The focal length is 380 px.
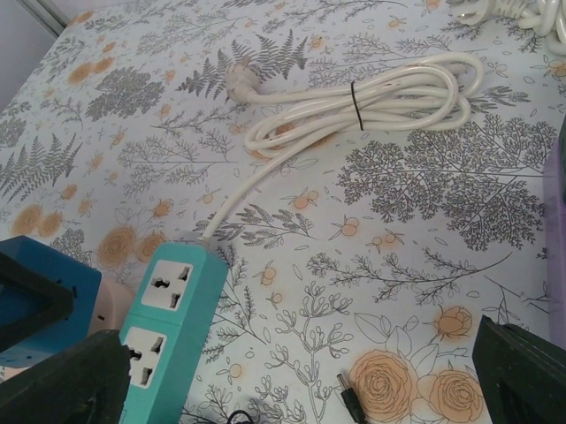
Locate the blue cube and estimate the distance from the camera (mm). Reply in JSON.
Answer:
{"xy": [84, 311], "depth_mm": 245}

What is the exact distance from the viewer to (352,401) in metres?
0.214

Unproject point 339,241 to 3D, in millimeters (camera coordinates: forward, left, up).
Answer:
(270, -40, -21)

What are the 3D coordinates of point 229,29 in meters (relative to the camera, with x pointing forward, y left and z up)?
(0.458, 0.063, 0.218)

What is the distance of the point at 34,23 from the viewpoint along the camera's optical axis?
2.162ft

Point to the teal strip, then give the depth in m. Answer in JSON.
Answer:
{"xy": [168, 326], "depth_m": 0.254}

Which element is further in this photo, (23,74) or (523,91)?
(23,74)

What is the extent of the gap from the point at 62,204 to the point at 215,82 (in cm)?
20.9

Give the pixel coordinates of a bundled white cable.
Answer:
(367, 102)

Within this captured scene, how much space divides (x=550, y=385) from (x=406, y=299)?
0.170 meters

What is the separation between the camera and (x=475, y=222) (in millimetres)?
239

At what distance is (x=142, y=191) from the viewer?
0.375 m

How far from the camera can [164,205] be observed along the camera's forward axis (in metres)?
0.354

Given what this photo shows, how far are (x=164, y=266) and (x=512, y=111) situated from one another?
276 millimetres

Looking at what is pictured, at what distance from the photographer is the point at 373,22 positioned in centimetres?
36.9

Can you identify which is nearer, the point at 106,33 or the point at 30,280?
the point at 30,280

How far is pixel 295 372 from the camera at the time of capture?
0.238 metres

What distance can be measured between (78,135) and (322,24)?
1.032 feet

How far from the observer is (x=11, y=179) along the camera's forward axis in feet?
1.563

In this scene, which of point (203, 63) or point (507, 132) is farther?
point (203, 63)
